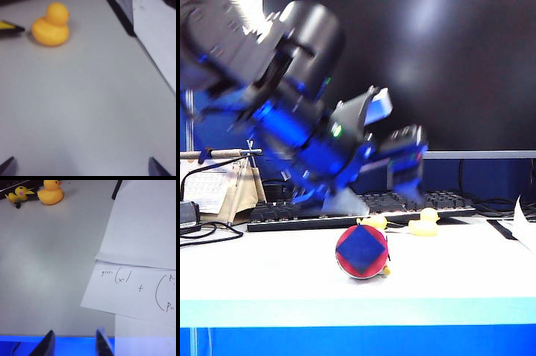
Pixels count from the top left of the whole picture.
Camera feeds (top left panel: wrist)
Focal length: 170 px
- Is the yellow rubber duck located at 50,25 still farther away than 0.25 m along the line the tool tip is pointing? Return JSON.
- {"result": false}
- in gripper frame, up/down to the yellow rubber duck located at 50,25? Measure in m. Return JSON. Positive means up.
- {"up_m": 0.047}
- How far left or right should I steer the arm to line up with the yellow rubber duck located at 50,25? Measure in m. Return JSON. Count right as positive.
- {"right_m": -0.050}
